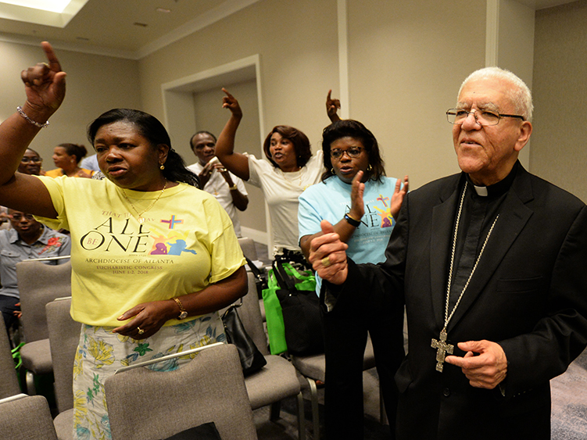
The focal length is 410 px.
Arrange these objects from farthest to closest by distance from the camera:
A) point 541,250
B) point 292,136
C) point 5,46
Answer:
1. point 5,46
2. point 292,136
3. point 541,250

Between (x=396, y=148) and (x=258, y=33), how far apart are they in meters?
2.57

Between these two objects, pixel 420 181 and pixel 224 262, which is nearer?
pixel 224 262

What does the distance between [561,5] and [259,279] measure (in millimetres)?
2863

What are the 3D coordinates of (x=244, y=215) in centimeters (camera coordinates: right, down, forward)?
(-84, -8, 698)

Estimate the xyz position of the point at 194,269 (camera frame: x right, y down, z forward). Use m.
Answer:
(-0.32, 0.16, 1.34)

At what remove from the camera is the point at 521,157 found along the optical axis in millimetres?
3014

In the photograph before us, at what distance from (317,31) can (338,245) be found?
12.6 feet

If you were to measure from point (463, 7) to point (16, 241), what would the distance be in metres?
3.67

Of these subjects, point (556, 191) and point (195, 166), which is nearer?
point (556, 191)

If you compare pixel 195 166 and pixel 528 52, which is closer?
pixel 528 52

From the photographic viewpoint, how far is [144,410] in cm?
120

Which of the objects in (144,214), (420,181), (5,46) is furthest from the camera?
(5,46)

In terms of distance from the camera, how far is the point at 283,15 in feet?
15.3

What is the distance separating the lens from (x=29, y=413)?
107cm

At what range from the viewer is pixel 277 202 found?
2.50 meters

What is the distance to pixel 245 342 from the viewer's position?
1900 mm

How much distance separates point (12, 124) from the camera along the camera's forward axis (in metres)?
1.11

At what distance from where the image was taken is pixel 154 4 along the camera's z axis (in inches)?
213

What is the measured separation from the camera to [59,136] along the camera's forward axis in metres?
7.24

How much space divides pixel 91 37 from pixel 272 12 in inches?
149

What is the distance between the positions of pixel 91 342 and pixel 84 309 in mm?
109

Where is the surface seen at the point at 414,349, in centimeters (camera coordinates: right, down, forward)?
(35, 37, 116)
